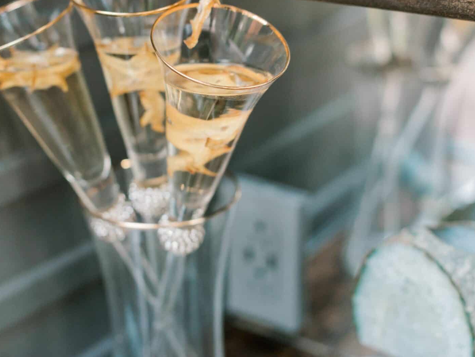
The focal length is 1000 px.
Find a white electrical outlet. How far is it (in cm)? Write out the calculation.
Pixel: (267, 255)
Edges: (264, 180), (268, 324)
Size in the image = sqrt((268 - 264)^2 + (324 - 180)^2) = 144 px
Physical size: about 10.8 cm
Distance from the camera = focal length * physical size / size in the image = 1000 * 10.8 / 144 = 75.0 cm
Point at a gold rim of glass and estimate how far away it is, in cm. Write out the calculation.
Pixel: (169, 224)
Edges: (91, 215), (238, 200)
Size in the image = sqrt((238 - 91)^2 + (215 - 200)^2) = 148 px
Physical size: about 8.3 cm
Distance from the camera = focal length * physical size / size in the image = 1000 * 8.3 / 148 = 56.1 cm
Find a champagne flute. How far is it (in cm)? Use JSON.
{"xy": [136, 62], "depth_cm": 53.1}
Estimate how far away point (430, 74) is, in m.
0.857
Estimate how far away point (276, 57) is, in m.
0.504
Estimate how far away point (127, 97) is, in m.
0.546
